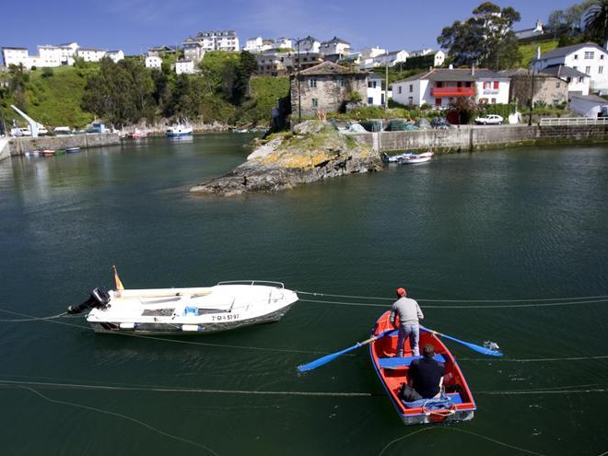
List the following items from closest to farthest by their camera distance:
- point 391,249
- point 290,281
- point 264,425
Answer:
point 264,425
point 290,281
point 391,249

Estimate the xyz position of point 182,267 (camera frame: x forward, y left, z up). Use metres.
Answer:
(21.62, 6.01, -1.96)

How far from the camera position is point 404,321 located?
12.8 metres

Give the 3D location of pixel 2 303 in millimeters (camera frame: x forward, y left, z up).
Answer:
(18062, 12938, -3245)

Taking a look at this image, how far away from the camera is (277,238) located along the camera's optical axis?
25902mm

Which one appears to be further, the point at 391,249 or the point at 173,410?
the point at 391,249

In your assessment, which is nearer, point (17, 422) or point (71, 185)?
point (17, 422)

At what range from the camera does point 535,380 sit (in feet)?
43.7

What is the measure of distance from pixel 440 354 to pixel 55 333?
1338 centimetres

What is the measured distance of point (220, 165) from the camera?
2304 inches

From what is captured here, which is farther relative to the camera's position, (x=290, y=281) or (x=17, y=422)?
(x=290, y=281)

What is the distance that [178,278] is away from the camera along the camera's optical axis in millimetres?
20258

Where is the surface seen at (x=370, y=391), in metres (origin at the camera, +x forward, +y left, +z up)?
(12.77, -1.85, -4.59)

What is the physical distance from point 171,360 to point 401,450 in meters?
7.54

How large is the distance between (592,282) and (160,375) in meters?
17.9

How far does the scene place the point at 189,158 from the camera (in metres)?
69.4

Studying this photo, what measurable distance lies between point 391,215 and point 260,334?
17474mm

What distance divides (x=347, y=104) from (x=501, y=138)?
23.2 m

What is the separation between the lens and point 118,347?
15.0 metres

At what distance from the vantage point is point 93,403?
40.1ft

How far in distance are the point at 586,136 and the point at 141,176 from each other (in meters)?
63.7

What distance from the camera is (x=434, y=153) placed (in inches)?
2506

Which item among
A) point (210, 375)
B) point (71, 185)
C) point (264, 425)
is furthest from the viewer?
point (71, 185)
